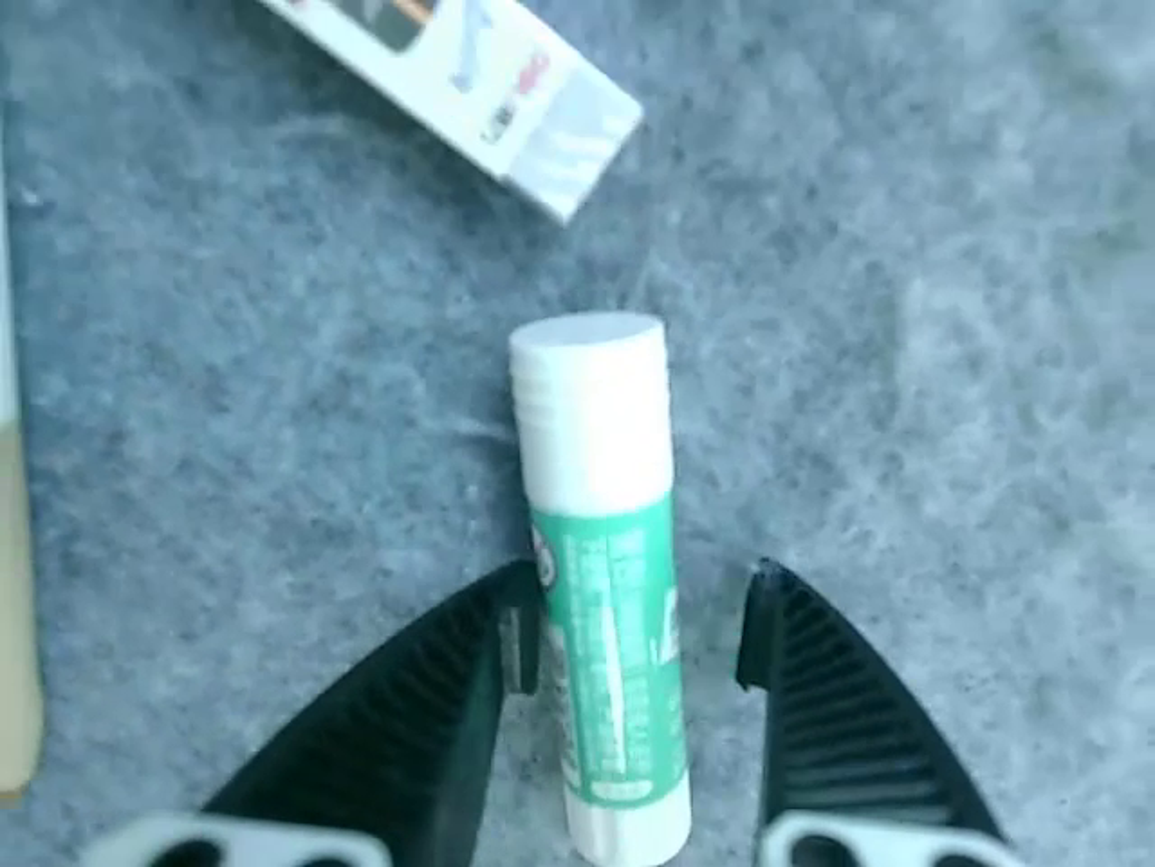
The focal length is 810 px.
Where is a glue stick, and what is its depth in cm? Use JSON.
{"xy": [591, 380], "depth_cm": 9.6}
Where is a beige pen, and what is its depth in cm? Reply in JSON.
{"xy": [22, 699], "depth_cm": 12.8}
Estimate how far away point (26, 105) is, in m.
0.105
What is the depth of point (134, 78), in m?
0.104
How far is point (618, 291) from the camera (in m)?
0.113
